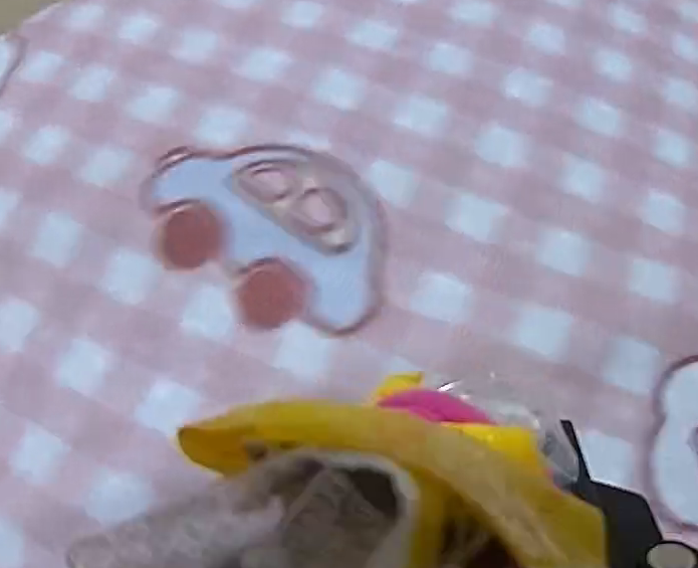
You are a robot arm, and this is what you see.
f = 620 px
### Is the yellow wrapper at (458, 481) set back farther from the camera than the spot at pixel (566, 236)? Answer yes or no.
no

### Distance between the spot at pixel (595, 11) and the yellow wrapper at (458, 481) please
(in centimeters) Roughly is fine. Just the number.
18

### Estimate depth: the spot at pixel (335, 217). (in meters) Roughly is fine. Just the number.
0.15

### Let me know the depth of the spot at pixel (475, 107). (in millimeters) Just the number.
164

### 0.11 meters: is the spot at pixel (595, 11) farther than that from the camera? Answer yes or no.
yes

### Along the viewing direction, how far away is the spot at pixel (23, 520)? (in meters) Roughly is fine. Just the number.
0.12

